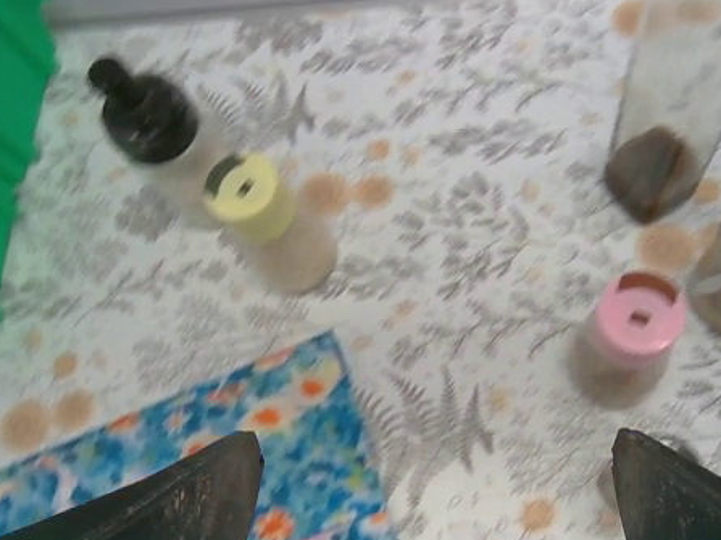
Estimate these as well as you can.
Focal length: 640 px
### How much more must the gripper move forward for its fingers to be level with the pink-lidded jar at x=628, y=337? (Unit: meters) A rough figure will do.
That'd be 0.14 m.

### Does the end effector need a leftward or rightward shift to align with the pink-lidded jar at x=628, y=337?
Pretty sure it's right.

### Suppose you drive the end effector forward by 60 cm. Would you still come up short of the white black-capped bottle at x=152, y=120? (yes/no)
no

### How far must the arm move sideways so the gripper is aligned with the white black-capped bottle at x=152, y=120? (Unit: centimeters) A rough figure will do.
Maybe 18 cm left.

